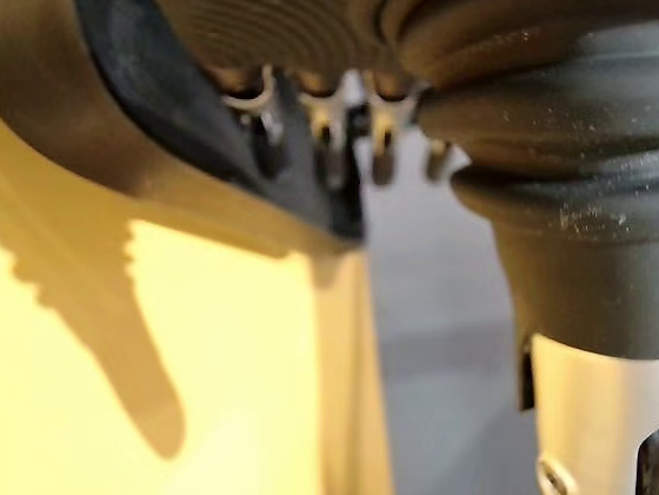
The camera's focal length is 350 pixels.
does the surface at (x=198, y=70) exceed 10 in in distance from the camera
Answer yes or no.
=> No.
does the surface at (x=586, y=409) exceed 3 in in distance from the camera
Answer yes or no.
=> No.
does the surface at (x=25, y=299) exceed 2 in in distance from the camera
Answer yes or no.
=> Yes.
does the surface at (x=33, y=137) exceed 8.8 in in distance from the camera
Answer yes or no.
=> No.
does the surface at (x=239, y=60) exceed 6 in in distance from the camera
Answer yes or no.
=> No.
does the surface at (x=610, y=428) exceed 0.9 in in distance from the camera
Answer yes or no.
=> Yes.
